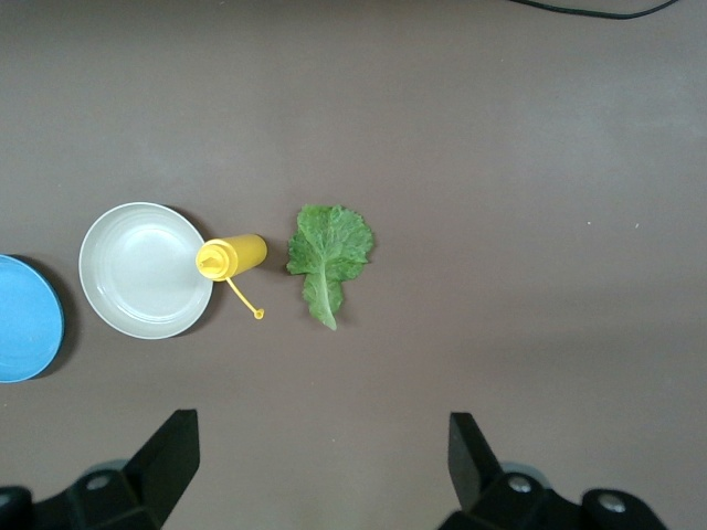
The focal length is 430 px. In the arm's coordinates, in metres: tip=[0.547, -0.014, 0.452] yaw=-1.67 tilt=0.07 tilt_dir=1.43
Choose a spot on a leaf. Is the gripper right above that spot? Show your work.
Leaf: at (333, 240)
Spot straight below the gripper: (367, 272)
Offset right in the picture ≈ -0.047 m
Offset up in the picture ≈ 0.048 m
Picture right, in the arm's axes = (cos(yaw), sin(yaw)) = (cos(-1.67), sin(-1.67)) = (-0.099, -0.995)
Picture up, in the arm's axes = (-sin(yaw), cos(yaw)) = (0.995, -0.099)
Move = offset right × picture right + offset up × picture up = -0.047 × (-0.099, -0.995) + 0.048 × (0.995, -0.099) = (0.052, 0.042) m
New position = tip + move = (0.547, -0.014) + (0.052, 0.042) = (0.599, 0.028) m
Distance to move = √(0.052² + 0.042²) = 0.067 m
Lined up (within 0.02 m)? 0.067 ≥ 0.02, so no
